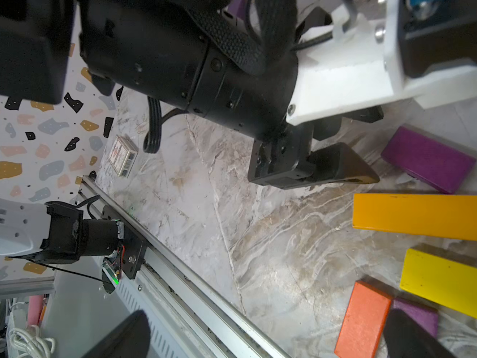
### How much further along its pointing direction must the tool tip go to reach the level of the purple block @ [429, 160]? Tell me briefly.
11.9 cm forward.

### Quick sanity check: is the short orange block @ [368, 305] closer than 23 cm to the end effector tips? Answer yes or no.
yes

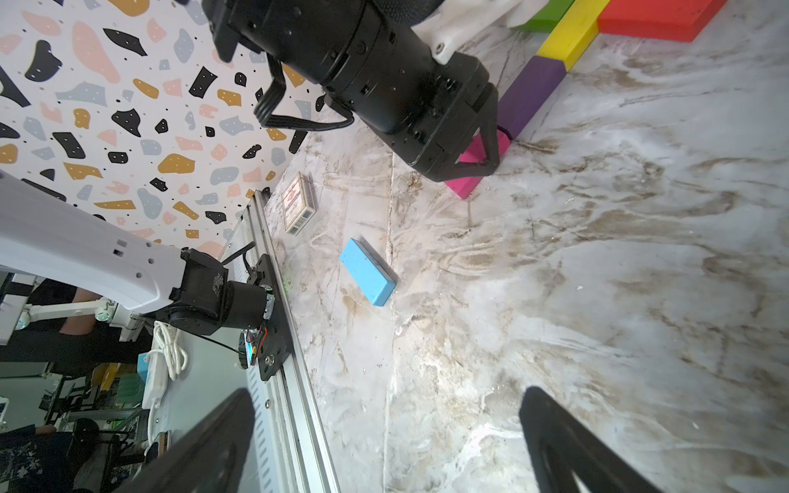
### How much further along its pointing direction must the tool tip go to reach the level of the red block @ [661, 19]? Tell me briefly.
16.0 cm forward.

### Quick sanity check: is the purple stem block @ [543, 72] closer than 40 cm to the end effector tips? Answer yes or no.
yes

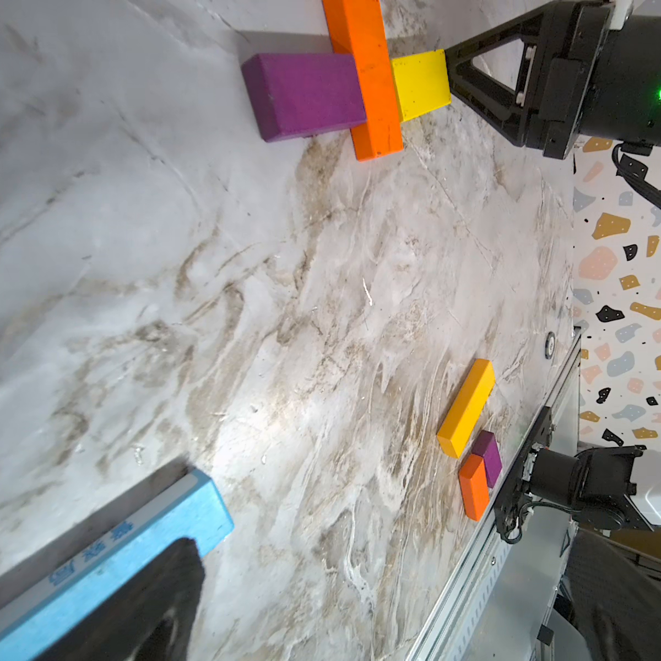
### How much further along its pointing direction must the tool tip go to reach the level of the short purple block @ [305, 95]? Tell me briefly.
13.4 cm forward.

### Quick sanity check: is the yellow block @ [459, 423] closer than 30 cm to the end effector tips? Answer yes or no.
yes

